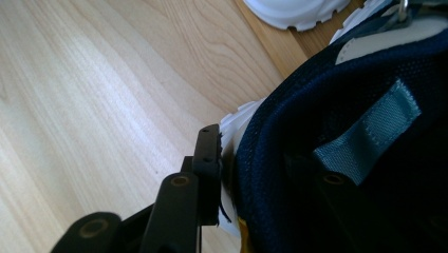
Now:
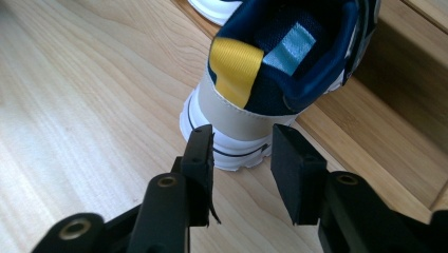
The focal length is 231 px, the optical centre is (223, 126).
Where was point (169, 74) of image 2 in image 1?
[191, 84]
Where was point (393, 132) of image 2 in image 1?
out of view
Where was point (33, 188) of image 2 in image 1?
[43, 198]
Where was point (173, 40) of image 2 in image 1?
[203, 31]
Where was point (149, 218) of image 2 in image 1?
on the gripper
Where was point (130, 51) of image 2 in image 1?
[145, 42]
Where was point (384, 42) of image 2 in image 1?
out of view
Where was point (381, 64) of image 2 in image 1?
out of view
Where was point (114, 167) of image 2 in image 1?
[120, 191]
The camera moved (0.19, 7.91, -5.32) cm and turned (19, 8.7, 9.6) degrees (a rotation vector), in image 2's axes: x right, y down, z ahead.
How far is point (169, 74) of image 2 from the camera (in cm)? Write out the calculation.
Match in image 1: (191, 84)
Lens distortion: small
Corrected for the turn = (191, 84) rotated by (-19, -8.7, -9.6) degrees = (154, 170)
Disparity in y = 170 - 74 = 96 px
Pixels from centre = 170 - 126 = 44 px
Depth = (focal length · move down - pixels from centre · move ahead) / disparity = (231 · 7.91 - 44 · (-5.32)) / 96 = (1827.21 - (-234.08)) / 96 = 2061.29 / 96 = 21.5 cm
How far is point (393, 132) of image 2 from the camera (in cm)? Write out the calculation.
Match in image 1: out of view, so can't triangulate
Estimated depth ≈ 21.1 cm
